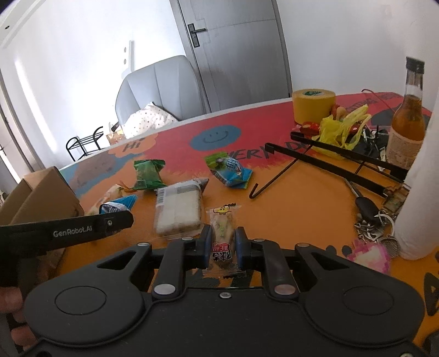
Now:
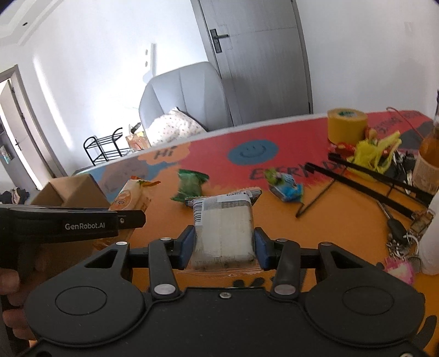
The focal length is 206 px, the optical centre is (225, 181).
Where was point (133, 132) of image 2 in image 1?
[114, 130]
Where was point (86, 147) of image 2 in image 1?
[68, 148]
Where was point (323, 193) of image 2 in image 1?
[283, 173]
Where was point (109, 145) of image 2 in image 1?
[91, 145]
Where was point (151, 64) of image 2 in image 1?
[129, 61]
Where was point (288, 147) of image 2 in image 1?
[251, 130]
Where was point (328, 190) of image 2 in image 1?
[288, 170]
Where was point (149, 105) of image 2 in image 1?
[125, 101]
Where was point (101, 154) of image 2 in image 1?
[84, 154]
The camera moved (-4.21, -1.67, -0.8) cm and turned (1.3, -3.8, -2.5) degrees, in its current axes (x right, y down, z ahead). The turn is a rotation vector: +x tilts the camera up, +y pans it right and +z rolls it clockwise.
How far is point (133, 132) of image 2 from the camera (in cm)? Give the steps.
Same point in image 1: (114, 130)
Lens distortion: too large to triangulate
Depth ≈ 179.8 cm
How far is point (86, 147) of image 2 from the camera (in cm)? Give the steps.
Same point in image 1: (68, 148)
Lens distortion: too large to triangulate
Depth ≈ 208.7 cm
